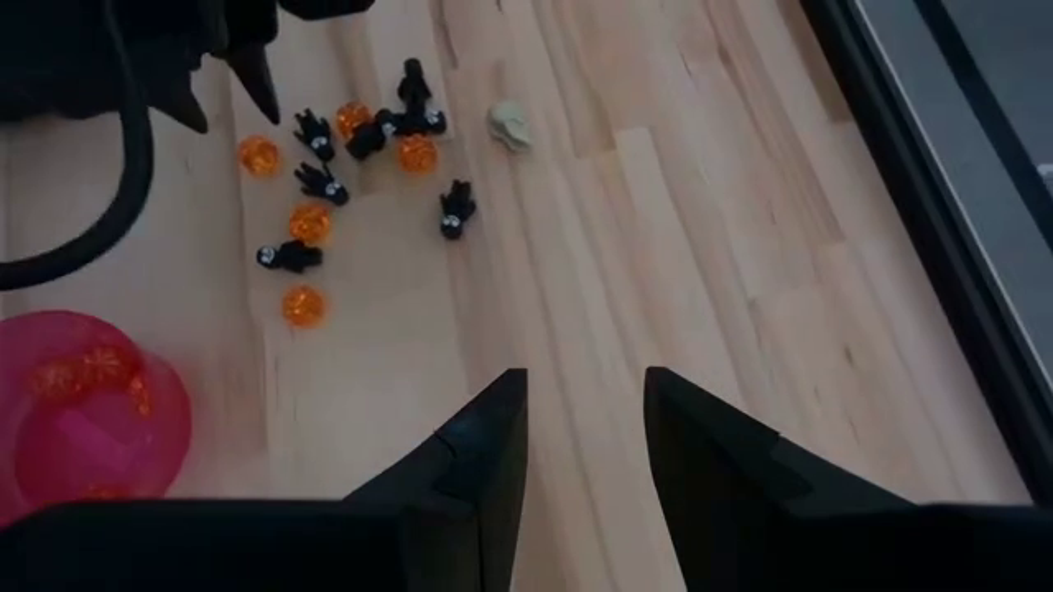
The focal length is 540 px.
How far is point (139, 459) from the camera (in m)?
0.282
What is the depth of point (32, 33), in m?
0.167
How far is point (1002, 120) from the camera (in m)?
1.323
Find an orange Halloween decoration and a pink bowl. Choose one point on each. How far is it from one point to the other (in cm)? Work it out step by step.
Orange Halloween decoration: pixel (301, 303), depth ≈ 30.6 cm
Pink bowl: pixel (92, 395), depth ≈ 28.9 cm
Gap across the image ≈ 11.8 cm
Depth gap = 30.6 − 28.9 = 1.7 cm
Total distance = √(gap across the image² + depth gap²) = √(11.8² + 1.7²) = 11.9 cm
